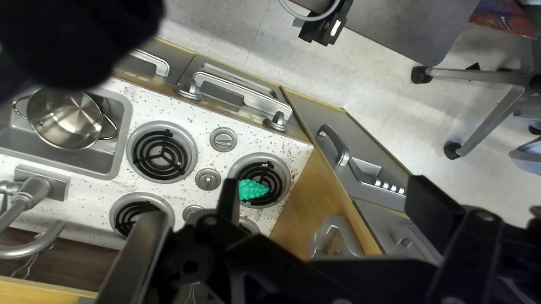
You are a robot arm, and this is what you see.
**Question:** Tell me how wide the burner at 162,149 is. Measure in cm. Roughly is fine.
**Answer:** 13 centimeters.

**Question:** How far away from the viewer does the burner at 162,149 sit? Measure in cm. Roughly is fine.
**Answer:** 59 centimeters.

**Question:** Give the depth of the bumpy green toy at 252,190 relative to the camera. Measure in cm. Roughly is fine.
**Answer:** 63 centimeters.

**Question:** Please tell me the depth of the round knob at 207,176 as seen from the camera. Measure in cm. Roughly is fine.
**Answer:** 63 centimeters.

